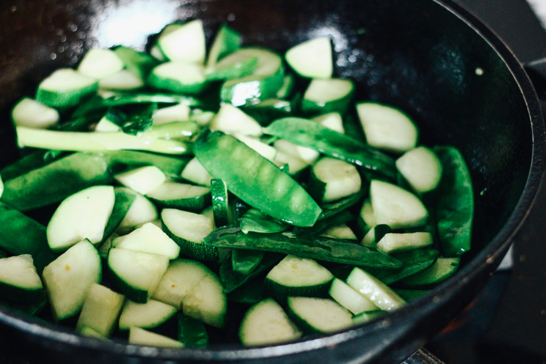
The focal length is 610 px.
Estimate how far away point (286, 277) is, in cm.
24.2
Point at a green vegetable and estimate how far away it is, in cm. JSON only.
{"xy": [454, 203], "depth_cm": 28.0}
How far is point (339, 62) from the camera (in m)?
0.349
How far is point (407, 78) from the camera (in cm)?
33.2
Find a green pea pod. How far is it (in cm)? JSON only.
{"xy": [303, 248], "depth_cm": 24.7}
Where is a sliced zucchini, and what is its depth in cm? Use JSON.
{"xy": [71, 278], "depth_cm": 24.2}
